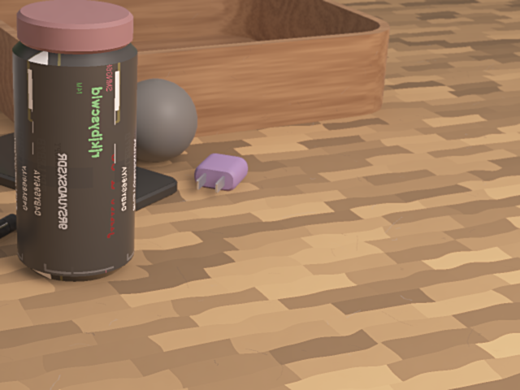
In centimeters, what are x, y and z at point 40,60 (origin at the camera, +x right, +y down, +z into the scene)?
(-10.8, -6.6, 56.0)

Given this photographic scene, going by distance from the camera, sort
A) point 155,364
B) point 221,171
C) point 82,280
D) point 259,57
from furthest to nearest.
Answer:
point 259,57
point 221,171
point 82,280
point 155,364

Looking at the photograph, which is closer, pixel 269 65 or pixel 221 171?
pixel 221 171

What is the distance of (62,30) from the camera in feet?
1.814

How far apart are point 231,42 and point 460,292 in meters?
0.526

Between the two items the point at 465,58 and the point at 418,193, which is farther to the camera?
the point at 465,58

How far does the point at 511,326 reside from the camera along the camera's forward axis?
0.588 metres

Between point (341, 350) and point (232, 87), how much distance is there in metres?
0.327

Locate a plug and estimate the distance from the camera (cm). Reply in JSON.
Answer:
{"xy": [220, 172], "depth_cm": 73.5}

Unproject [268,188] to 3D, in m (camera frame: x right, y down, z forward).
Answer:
(0.006, -0.004, 0.748)

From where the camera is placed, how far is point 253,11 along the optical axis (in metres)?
1.095

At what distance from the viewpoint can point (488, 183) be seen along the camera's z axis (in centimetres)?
78.1

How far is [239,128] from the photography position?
85.2 centimetres

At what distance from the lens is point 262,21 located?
1.085 meters

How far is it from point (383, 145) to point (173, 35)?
32.3 centimetres

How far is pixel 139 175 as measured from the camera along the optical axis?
735mm

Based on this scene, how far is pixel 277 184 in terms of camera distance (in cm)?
75.6

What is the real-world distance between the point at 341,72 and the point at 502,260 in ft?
0.876
